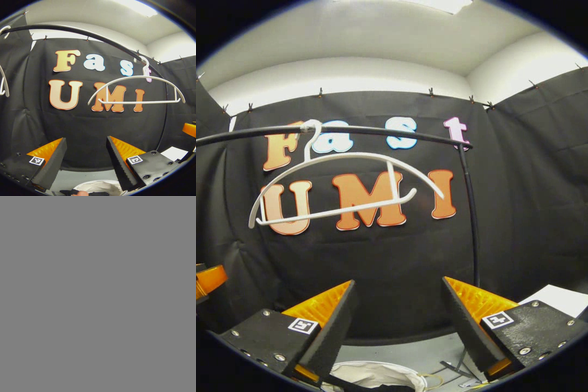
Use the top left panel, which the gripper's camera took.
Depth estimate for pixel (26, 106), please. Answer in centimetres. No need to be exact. 65 centimetres.
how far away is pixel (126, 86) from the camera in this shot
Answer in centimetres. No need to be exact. 94 centimetres.
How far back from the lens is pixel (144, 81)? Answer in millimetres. 981 millimetres.
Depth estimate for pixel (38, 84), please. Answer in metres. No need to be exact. 0.74 metres.
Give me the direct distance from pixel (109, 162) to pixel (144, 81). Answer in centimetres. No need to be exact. 125 centimetres.
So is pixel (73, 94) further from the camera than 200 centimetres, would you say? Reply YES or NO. NO.
